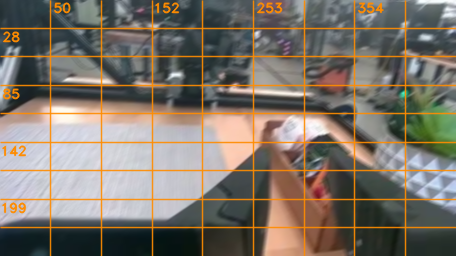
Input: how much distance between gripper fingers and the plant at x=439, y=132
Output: I estimate 28.9 centimeters.
